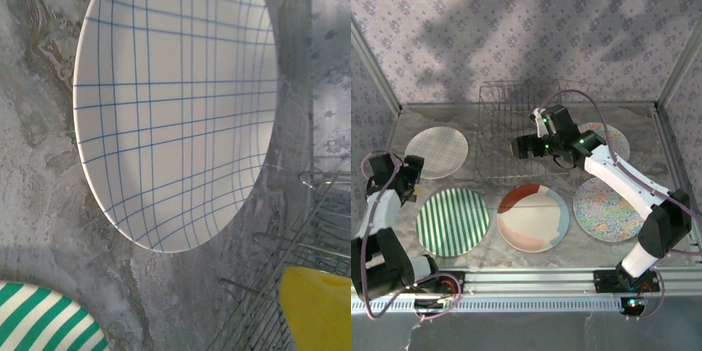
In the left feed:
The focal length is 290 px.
Query: How far apart sideways are the gripper tips and the grid-lined plate seen at (177, 117), and in what direction, in cm? Round it. Just the number. Count right as positive.
Result: 3
Query: What's the along-axis gap between the gripper tips and the grid-lined plate seen at (177, 117), in cm? Round it. Just the number.
Result: 17
Query: Up or down, in the image from the gripper's camera, to point the fingers at the grid-lined plate seen at (177, 117)?
Result: up
